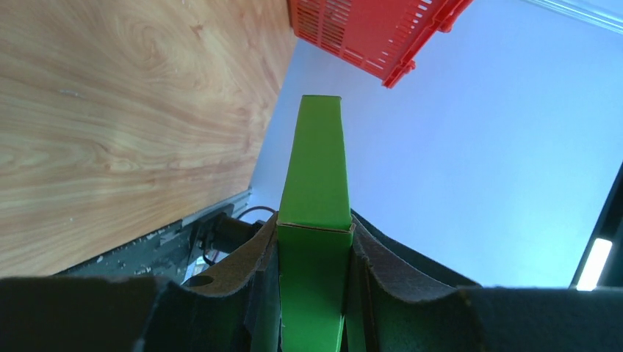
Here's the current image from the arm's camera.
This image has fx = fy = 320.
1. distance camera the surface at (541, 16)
82.1 centimeters
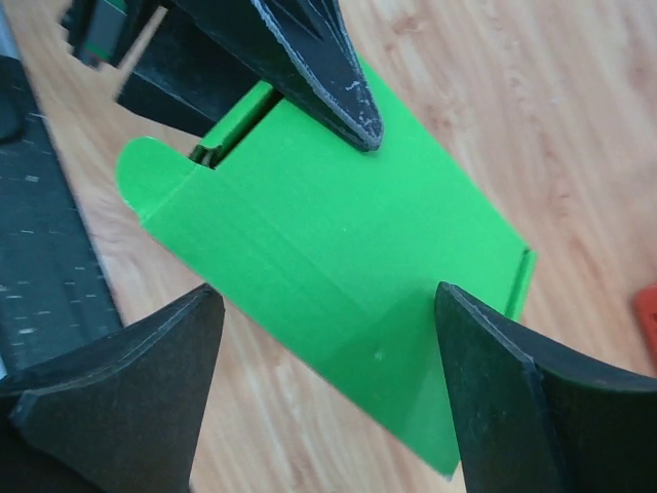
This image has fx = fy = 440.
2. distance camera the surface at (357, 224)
14.0 centimeters
